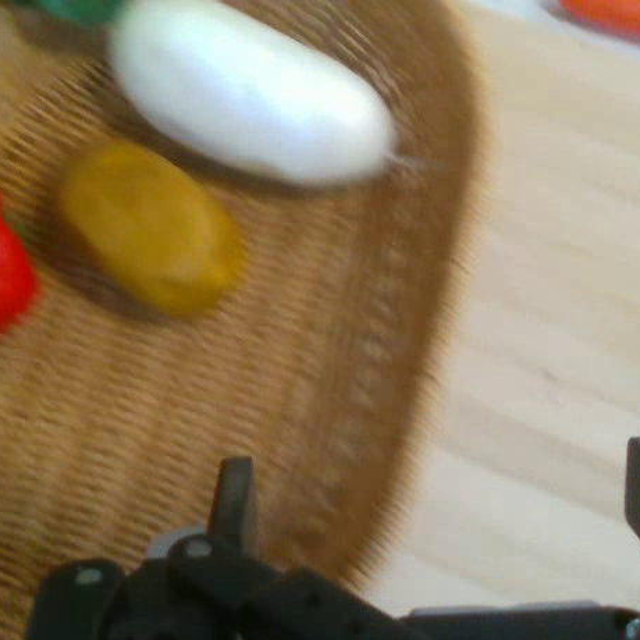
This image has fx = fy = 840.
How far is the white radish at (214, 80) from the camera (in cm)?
34.9
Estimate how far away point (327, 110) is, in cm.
33.9
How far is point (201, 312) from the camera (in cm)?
34.9
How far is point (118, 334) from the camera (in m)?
0.367
